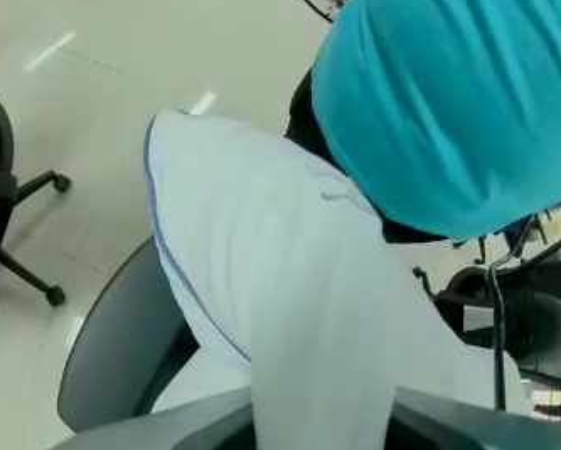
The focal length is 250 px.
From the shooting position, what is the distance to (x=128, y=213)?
0.962 metres

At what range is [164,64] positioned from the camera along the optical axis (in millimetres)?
1242

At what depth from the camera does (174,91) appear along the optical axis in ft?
3.984

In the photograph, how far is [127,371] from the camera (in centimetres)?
20.3

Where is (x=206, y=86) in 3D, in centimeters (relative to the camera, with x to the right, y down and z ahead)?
(-39.9, -72.3, 128.4)

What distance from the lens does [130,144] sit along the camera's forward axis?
104.9 centimetres

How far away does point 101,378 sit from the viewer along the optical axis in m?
0.192

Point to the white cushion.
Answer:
(272, 319)

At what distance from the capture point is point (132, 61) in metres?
1.175

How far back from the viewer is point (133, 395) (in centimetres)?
19.6
